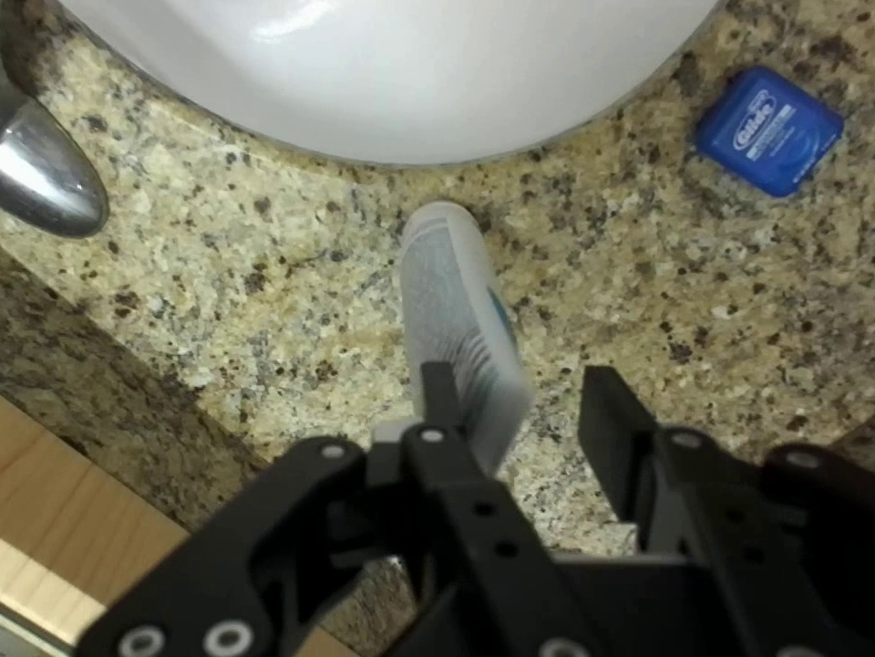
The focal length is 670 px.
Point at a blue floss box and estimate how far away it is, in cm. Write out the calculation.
Location: (766, 130)
Edges: (719, 99), (816, 163)
Span in the image = √((816 - 719)² + (163 - 99)²) = 116 px
Actual span ≈ 5.0 cm
Distance = focal length × actual span / span in the image = 670 × 5.0 / 116 = 28.9 cm
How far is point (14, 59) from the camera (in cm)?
29.5
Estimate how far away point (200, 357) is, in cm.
35.7
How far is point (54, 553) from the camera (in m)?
0.25
